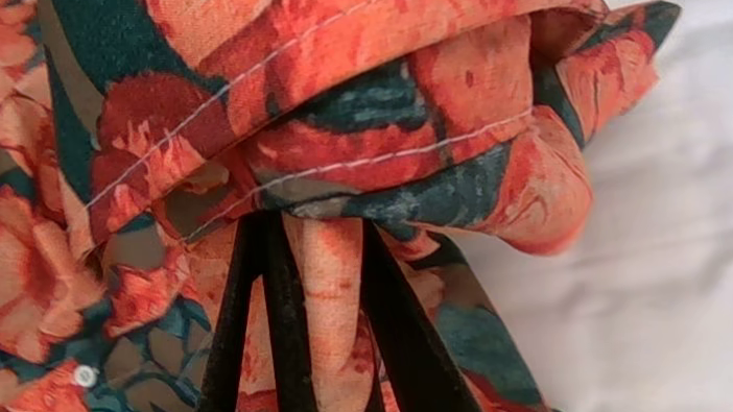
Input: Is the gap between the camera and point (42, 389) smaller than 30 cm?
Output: no
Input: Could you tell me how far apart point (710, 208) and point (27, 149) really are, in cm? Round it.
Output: approx. 37 cm
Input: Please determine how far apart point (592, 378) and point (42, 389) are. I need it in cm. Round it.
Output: approx. 30 cm
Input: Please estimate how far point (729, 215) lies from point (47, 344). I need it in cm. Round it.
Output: approx. 37 cm
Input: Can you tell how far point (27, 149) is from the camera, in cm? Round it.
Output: approx. 36 cm
